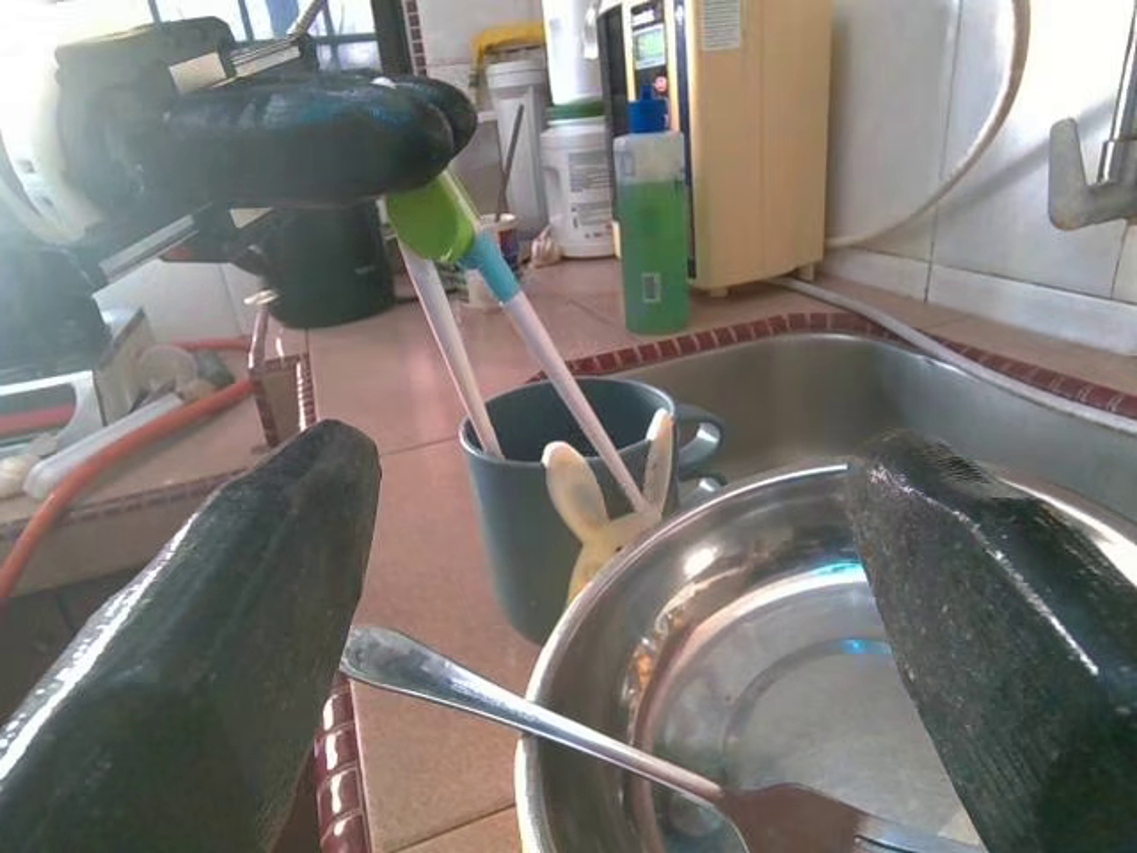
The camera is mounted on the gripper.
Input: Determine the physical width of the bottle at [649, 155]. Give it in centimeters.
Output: 6 cm
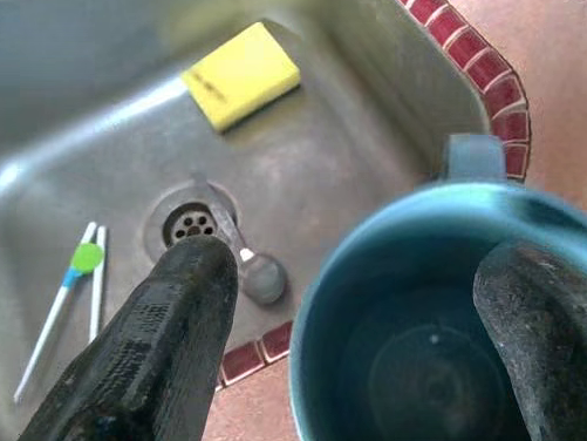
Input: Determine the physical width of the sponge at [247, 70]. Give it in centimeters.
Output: 9 cm
